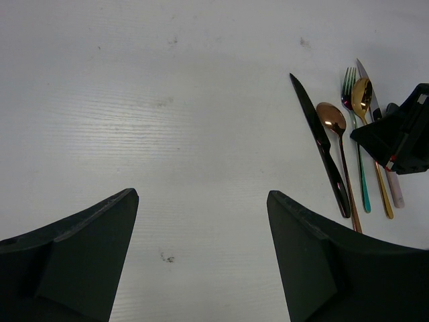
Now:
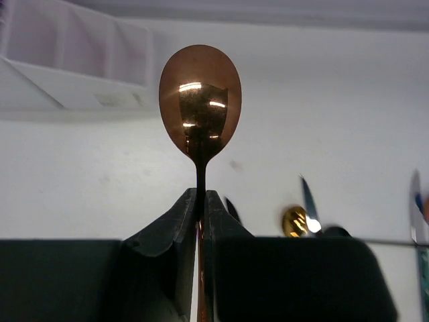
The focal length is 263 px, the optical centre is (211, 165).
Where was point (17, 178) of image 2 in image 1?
[63, 27]
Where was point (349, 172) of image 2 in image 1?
[400, 58]
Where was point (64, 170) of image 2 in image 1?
[121, 24]
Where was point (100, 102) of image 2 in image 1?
out of view
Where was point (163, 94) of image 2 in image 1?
moved
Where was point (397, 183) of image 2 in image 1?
out of view
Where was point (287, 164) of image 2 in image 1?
[348, 44]
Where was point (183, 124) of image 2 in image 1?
moved
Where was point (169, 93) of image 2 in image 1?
moved
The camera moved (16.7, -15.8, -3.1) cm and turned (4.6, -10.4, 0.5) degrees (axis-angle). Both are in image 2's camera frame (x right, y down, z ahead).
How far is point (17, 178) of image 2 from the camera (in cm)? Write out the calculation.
Same point in image 1: (63, 27)
Lens distortion: small
Without the rotation = (63, 27) rotated by (-4.6, 10.4, -0.5) degrees = (124, 63)
Parallax in y = 63 - 178 = -115 px
Pixels from centre = 63 - 165 = -102 px
Depth = (focal length × move down - pixels from centre × move ahead) / parallax = (263 × (-15.8) - (-102) × (-3.1)) / (-115) = (-4155.4 - 316.2) / (-115) = -4471.6 / (-115) = 38.9 cm
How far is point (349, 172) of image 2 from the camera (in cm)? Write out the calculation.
Same point in image 1: (400, 58)
Lens distortion: small
Without the rotation = (400, 58) rotated by (-4.6, 10.4, -0.5) degrees = (475, 64)
Parallax in x = 475 - 349 = 126 px
Pixels from centre = 475 - 211 = 264 px
Depth = (focal length × move right - pixels from centre × move ahead) / parallax = (263 × 16.7 - 264 × (-3.1)) / 126 = (4392.1 - (-818.4)) / 126 = 5210.5 / 126 = 41.4 cm
